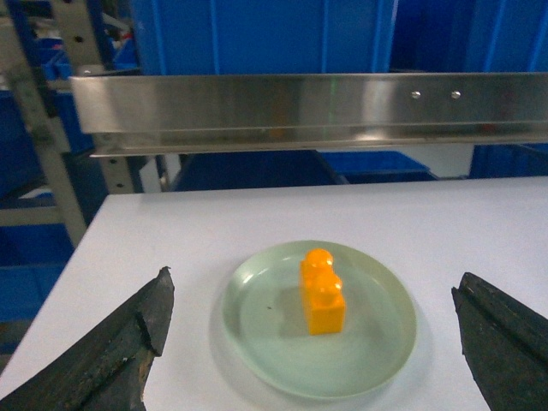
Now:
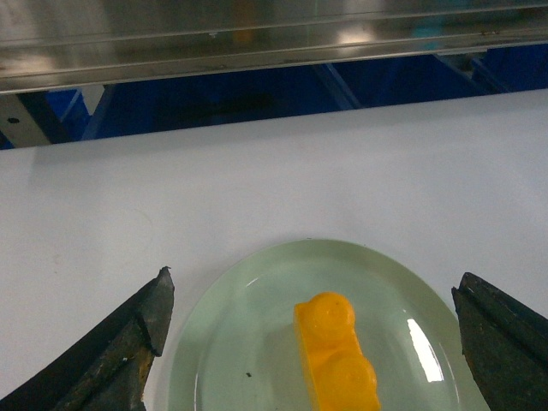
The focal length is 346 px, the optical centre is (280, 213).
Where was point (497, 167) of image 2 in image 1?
[447, 219]
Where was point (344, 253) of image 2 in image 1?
[334, 252]
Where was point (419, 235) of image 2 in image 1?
[387, 251]
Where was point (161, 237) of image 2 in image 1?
[218, 242]
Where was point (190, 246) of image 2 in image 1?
[236, 247]
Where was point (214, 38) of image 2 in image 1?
[263, 131]
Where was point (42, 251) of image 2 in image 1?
[144, 244]
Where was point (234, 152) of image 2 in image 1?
[267, 202]
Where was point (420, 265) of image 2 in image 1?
[385, 266]
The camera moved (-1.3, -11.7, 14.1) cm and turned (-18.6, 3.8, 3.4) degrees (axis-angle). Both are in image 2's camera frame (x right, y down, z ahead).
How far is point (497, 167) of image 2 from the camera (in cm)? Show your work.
Same point in image 1: (447, 219)
Lens distortion: small
With the camera's turn undone = (447, 219) rotated by (18.6, -3.8, -3.4) degrees = (424, 95)
Parallax in x = 424 - 497 = -73 px
Pixels from centre = 424 - 280 = 144 px
Depth = (focal length * move right - pixels from centre * move ahead) / parallax = (346 * (-1.3) - 144 * 14.1) / (-73) = (-449.8 - 2030.4) / (-73) = -2480.2 / (-73) = 34.0 cm
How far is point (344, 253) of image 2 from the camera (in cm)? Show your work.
Same point in image 1: (334, 252)
Lens distortion: small
With the camera's turn undone = (334, 252) rotated by (18.6, -3.8, -3.4) degrees = (310, 136)
Parallax in y = 136 - 253 = -117 px
Pixels from centre = 136 - 213 = -77 px
Depth = (focal length * move down - pixels from centre * move ahead) / parallax = (346 * (-11.7) - (-77) * 14.1) / (-117) = (-4048.2 - (-1085.7)) / (-117) = -2962.5 / (-117) = 25.3 cm
